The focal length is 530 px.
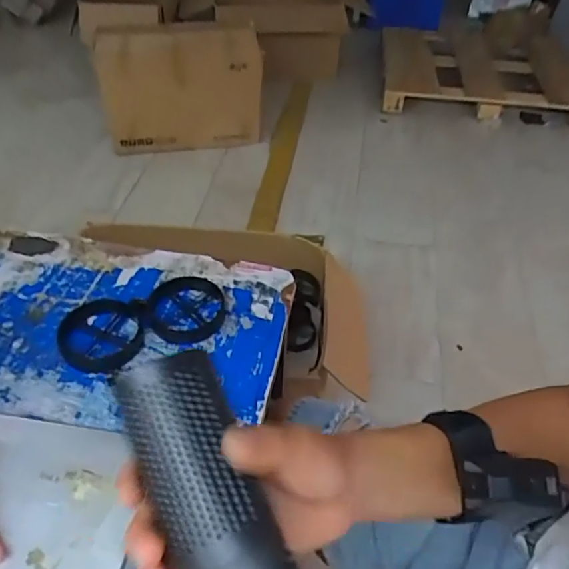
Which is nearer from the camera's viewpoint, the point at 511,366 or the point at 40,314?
the point at 40,314

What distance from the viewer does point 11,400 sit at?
2.001ft

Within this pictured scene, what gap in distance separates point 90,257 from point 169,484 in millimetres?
600

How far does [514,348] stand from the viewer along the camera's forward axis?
1.698 m

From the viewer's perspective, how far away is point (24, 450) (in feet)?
1.311

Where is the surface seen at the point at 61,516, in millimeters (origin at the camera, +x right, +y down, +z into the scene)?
(-154, 160, 365)

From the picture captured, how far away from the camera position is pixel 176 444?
0.245 metres

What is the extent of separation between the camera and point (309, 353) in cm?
127.0

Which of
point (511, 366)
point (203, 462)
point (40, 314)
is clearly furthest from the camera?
point (511, 366)

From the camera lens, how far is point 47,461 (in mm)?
393

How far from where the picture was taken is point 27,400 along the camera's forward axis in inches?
24.05

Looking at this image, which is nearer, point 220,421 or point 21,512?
point 220,421

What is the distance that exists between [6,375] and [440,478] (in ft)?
1.712

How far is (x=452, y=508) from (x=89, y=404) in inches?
16.70

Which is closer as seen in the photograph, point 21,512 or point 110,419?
point 21,512

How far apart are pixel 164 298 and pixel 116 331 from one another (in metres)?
0.076

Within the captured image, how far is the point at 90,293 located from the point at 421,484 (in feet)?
1.776

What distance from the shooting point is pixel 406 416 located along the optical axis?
1.444 metres

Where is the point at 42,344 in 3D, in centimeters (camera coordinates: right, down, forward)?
(-30.3, 7.5, 66.1)

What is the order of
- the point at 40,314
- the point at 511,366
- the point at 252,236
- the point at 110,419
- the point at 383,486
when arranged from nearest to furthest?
1. the point at 383,486
2. the point at 110,419
3. the point at 40,314
4. the point at 252,236
5. the point at 511,366

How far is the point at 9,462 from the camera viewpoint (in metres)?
0.394

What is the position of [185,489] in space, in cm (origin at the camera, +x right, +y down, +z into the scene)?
(-4.5, 9.2, 23.8)

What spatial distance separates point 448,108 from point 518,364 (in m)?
1.472
